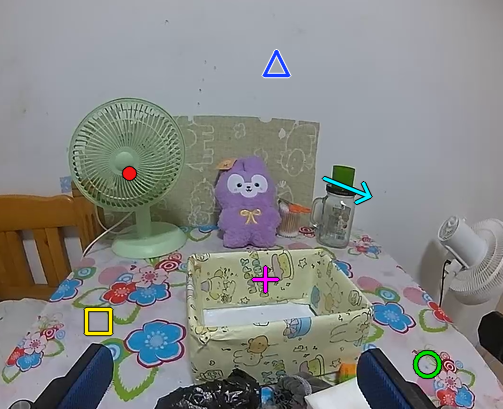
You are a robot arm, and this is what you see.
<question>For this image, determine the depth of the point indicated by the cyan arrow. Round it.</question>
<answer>80 centimeters</answer>
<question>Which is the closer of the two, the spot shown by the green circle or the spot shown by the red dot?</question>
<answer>The spot shown by the green circle</answer>
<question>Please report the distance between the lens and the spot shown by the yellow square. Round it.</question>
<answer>37 centimeters</answer>
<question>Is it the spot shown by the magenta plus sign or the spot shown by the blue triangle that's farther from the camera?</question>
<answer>The spot shown by the blue triangle</answer>
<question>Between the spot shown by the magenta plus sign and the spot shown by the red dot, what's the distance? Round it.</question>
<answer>29 centimeters</answer>
